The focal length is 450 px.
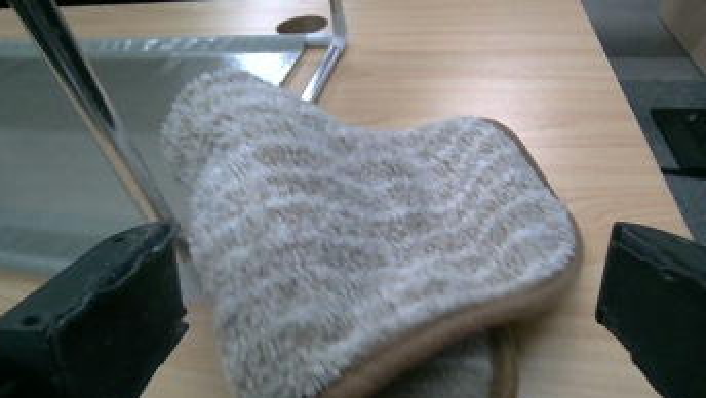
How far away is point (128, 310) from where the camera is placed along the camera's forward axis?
72mm

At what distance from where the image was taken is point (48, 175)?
283mm

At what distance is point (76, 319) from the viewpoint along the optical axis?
0.060m

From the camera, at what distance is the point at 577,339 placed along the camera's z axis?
163mm

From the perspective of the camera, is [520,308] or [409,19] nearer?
[520,308]

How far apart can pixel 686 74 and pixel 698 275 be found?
1.873 m

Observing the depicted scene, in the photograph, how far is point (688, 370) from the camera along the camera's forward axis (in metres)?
0.069

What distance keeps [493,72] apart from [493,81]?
0.012m

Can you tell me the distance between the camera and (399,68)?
1.116 feet

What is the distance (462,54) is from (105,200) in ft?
0.881

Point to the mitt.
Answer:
(370,245)

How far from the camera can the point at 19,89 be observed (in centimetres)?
38.8

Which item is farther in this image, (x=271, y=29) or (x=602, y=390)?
(x=271, y=29)

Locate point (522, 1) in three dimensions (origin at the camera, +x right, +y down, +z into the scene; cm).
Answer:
(15.6, -18.2, 41.5)

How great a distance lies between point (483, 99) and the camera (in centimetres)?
29.5

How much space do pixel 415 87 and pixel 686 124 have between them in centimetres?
136.1

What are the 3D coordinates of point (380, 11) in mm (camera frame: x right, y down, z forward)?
(27, -180, 434)

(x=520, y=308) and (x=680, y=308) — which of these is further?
(x=520, y=308)
